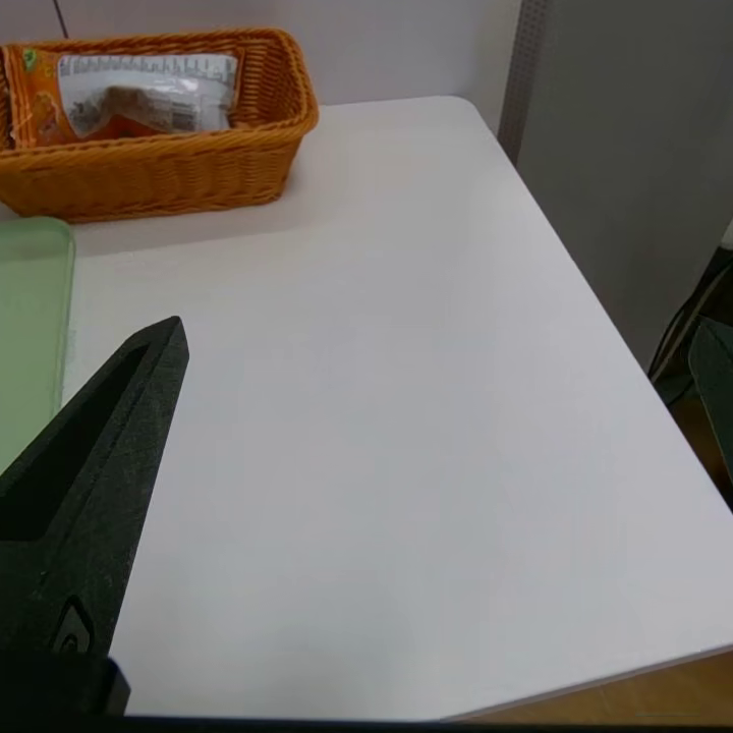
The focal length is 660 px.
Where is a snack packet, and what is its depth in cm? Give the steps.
Position in the image: (87, 98)
Opposite edges: (10, 96), (232, 96)
Apparent span = 232 - 10 = 222 px
Real span: about 19.6 cm
Distance = focal length * real span / apparent span = 660 * 19.6 / 222 = 58.3 cm
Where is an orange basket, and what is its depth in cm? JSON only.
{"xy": [195, 171], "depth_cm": 53.0}
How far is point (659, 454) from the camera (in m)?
0.43
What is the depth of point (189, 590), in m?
0.36
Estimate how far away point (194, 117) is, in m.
0.57
